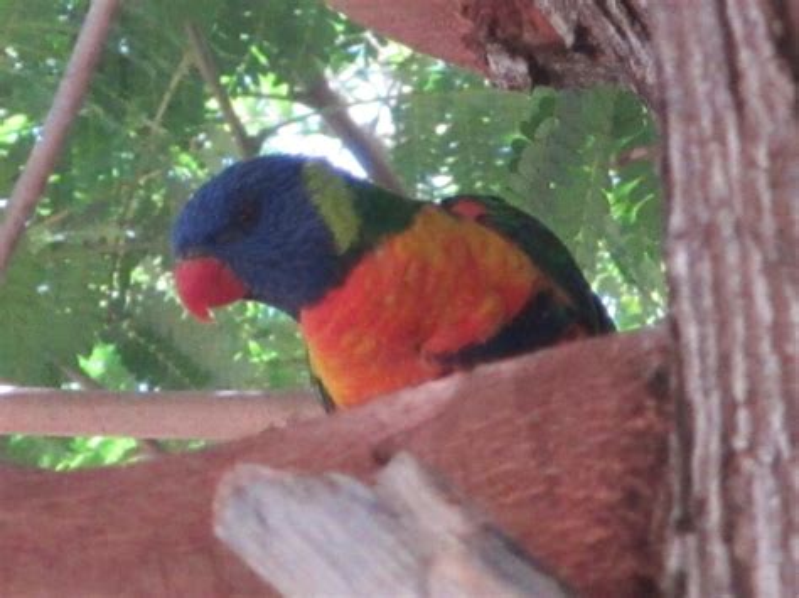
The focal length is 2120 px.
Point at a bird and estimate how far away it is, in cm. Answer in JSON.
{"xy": [378, 275], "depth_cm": 67.9}
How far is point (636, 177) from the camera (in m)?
0.704
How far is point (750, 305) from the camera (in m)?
0.454
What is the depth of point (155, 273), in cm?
78.9
